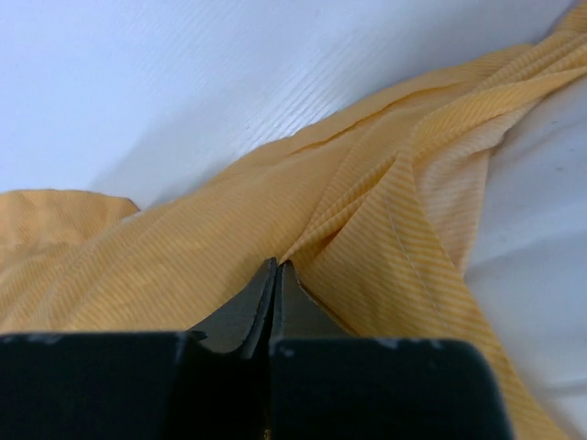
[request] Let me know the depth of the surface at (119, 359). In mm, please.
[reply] The range from the camera to the surface at (119, 359) is 32 mm.
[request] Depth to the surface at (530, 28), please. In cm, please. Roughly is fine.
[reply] From the lens, the surface at (530, 28) is about 19 cm away.
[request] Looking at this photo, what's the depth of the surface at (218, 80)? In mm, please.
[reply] The camera is separated from the surface at (218, 80) by 226 mm.
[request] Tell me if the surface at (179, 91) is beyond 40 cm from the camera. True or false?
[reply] false
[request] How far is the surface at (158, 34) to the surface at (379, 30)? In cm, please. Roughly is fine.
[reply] The segment joining the surface at (158, 34) and the surface at (379, 30) has a length of 14 cm.
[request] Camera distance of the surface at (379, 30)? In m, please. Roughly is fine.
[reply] From where the picture was taken, the surface at (379, 30) is about 0.20 m away.
